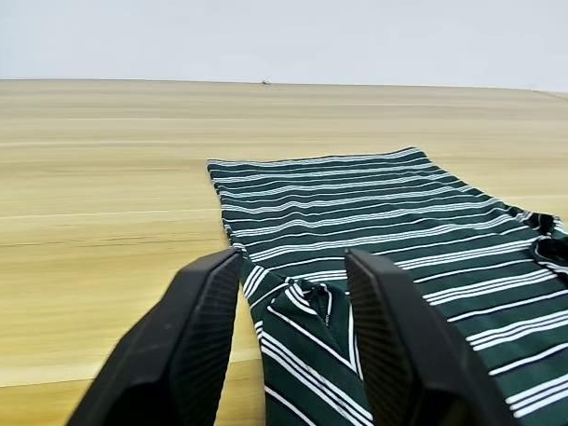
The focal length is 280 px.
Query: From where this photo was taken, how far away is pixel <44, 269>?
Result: About 202 millimetres
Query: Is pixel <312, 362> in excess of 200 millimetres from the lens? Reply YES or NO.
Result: NO
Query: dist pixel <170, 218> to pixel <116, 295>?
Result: About 89 millimetres
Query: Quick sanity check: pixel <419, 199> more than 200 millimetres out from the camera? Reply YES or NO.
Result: YES
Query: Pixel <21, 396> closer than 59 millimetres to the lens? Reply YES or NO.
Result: NO
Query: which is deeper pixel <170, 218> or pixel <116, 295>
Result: Pixel <170, 218>
